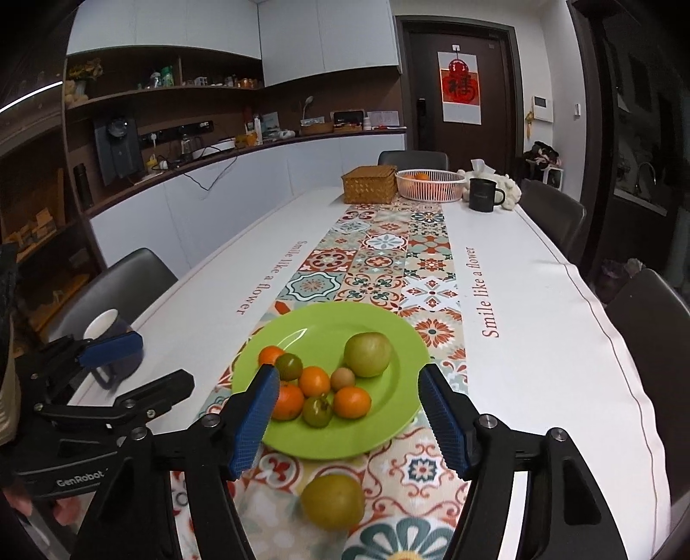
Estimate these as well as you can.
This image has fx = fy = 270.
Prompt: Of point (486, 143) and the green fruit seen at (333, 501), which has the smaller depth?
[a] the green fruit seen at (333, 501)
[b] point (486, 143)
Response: a

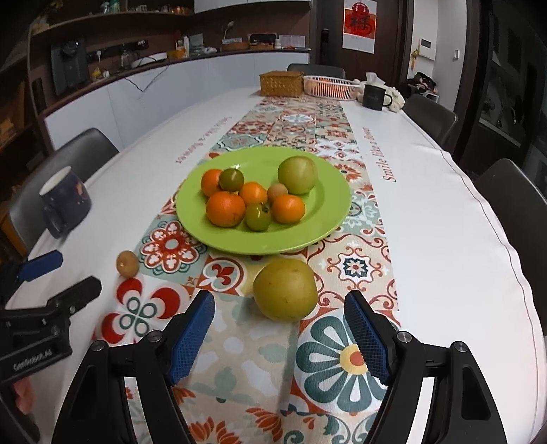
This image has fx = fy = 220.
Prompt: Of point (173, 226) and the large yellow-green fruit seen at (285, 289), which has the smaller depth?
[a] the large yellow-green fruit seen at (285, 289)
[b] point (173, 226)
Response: a

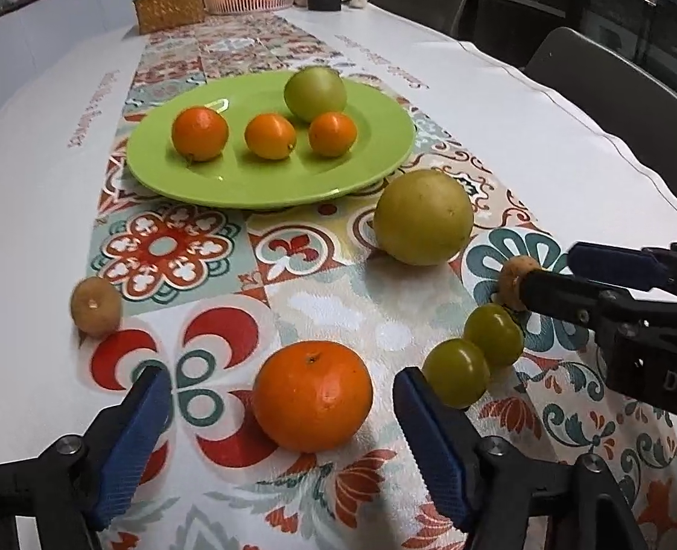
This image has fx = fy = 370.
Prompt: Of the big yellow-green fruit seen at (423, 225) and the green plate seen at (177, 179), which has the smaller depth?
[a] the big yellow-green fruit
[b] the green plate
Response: a

